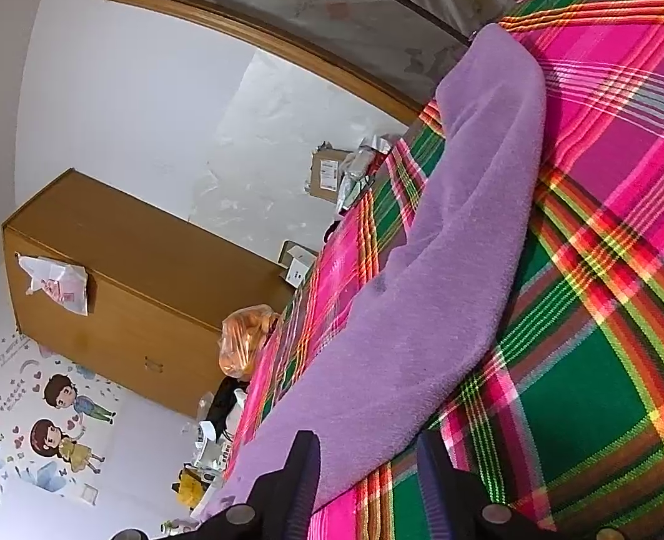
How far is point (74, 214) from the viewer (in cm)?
151.2

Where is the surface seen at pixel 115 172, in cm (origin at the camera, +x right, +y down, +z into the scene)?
(-110.3, -54.1, 170.7)

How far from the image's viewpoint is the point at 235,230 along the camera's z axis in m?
1.87

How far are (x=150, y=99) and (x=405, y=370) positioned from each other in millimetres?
1776

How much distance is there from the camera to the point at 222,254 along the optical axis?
182.0cm

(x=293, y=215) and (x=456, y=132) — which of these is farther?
(x=293, y=215)

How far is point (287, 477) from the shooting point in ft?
0.29

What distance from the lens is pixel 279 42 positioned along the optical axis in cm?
131.4

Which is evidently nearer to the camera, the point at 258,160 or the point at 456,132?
the point at 456,132

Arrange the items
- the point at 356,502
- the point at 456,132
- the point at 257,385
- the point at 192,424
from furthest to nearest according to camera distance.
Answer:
the point at 192,424 → the point at 257,385 → the point at 456,132 → the point at 356,502

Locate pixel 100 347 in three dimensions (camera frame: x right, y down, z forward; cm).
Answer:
(-116.2, 32.5, 164.2)

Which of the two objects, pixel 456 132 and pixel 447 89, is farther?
pixel 447 89

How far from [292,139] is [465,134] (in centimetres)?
144.9

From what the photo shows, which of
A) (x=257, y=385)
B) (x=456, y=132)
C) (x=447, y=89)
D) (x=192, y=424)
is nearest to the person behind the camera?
(x=456, y=132)

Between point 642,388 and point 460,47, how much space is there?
5.835 feet

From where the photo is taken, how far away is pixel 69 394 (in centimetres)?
165.9

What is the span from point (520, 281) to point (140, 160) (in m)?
1.91

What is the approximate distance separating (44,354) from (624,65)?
8.042 ft

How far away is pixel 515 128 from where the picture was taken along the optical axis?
0.558 ft

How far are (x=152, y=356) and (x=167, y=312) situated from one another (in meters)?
0.33

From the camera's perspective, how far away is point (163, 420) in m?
1.84

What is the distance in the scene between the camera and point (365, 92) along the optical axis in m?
1.41

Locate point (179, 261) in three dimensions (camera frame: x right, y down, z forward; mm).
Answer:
(-688, -58, 1653)
